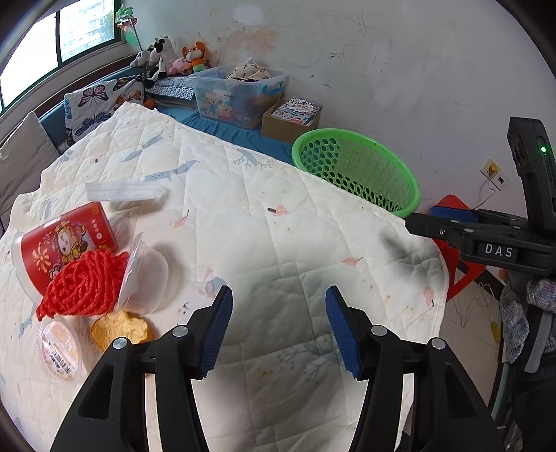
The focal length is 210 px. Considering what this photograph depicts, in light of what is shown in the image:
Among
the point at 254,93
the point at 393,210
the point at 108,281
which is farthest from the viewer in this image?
the point at 254,93

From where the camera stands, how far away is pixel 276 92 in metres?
0.835

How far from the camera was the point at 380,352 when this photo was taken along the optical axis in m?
0.063

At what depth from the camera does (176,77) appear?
36.98 inches

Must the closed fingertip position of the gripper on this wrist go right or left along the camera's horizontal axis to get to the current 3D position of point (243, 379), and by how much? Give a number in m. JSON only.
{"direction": "left", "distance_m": 0.026}

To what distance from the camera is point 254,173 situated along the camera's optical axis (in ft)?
0.869

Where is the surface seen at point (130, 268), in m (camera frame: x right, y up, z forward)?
(-0.098, -0.021, 0.118)

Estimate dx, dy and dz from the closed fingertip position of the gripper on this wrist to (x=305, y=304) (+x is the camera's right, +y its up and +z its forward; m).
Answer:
(0.025, -0.024, 0.047)

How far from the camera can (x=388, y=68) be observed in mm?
592

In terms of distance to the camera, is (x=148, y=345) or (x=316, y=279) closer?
(x=148, y=345)

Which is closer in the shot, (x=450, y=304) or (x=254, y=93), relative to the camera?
(x=254, y=93)

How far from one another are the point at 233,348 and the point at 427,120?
1.036 metres

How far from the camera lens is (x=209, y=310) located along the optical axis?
0.306 ft

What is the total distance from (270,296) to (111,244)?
16.2 cm

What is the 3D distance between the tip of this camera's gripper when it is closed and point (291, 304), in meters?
0.053

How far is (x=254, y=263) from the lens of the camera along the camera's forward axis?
0.645ft

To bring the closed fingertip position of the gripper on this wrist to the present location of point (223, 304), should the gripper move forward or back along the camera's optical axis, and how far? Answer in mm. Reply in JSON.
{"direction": "back", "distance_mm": 28}

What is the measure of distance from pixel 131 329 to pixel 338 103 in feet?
3.534

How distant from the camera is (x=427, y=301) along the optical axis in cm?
18.7

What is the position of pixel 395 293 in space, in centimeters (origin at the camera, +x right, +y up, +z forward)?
(12.1, -5.8, 19.0)

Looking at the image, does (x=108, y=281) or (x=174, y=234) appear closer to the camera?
(x=108, y=281)

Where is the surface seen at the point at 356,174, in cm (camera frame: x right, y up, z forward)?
(20.5, 16.1, 51.1)

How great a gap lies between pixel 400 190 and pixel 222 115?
0.870m

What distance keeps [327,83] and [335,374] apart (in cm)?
106.6

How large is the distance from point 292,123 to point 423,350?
2.891 ft

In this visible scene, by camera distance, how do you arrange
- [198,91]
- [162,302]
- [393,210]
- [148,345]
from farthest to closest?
1. [198,91]
2. [393,210]
3. [162,302]
4. [148,345]

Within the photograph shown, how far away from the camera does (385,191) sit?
461 mm
